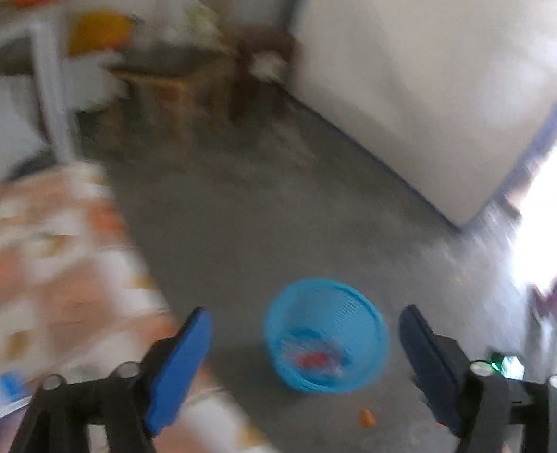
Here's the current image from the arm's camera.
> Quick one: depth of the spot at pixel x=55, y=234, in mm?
About 311 millimeters from the camera.
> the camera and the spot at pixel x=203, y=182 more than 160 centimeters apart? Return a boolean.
False
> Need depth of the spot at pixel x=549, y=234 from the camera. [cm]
141.7 centimeters or so.
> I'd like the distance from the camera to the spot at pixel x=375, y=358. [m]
Roughly 0.569 meters from the viewpoint.
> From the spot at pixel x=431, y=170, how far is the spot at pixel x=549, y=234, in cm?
Best guess: 121.5 centimeters.
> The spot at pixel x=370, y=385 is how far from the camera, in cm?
70.0 centimeters, roughly.
